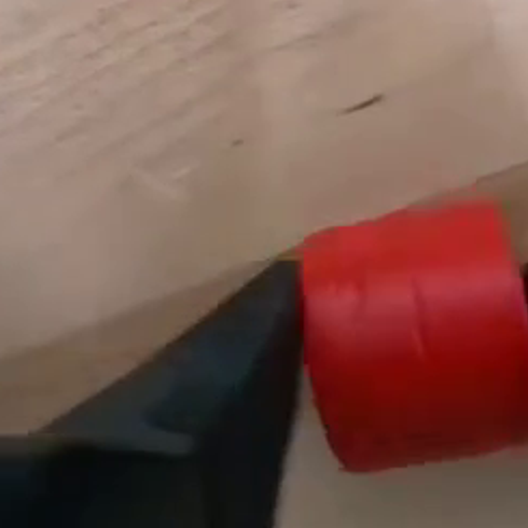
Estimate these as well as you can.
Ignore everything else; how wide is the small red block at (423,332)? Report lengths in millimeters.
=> about 30 millimeters
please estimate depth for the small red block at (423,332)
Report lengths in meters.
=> about 0.092 meters
